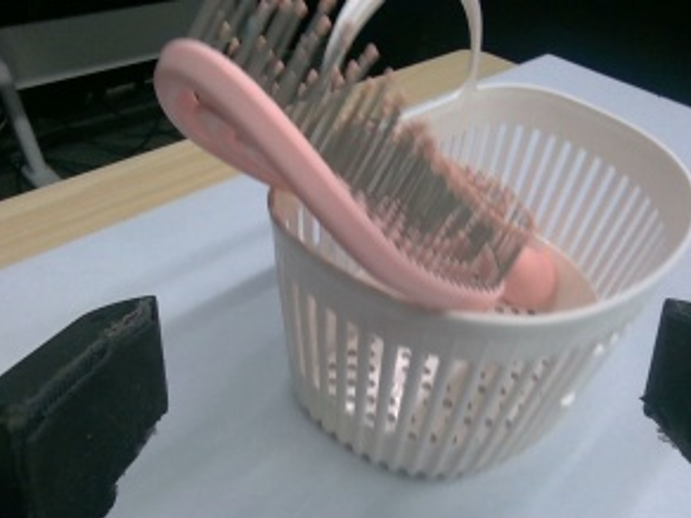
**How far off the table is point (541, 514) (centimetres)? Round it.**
It's 0 cm up.

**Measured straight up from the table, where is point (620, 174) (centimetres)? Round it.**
It's 8 cm up.

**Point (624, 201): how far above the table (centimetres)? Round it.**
It's 8 cm up.

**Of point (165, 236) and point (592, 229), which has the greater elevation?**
Point (592, 229) is higher.

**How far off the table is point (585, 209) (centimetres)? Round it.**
It's 6 cm up.

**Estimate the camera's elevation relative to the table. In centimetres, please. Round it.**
It's 20 cm up.

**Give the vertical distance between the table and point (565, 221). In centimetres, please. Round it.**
Its height is 5 cm.

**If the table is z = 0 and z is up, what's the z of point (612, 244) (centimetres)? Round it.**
It's 6 cm up.

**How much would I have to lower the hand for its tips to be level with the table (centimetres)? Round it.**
The tips are 11 cm up.

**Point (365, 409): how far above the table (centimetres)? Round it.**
Its height is 4 cm.

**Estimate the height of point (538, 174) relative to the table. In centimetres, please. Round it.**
Its height is 6 cm.

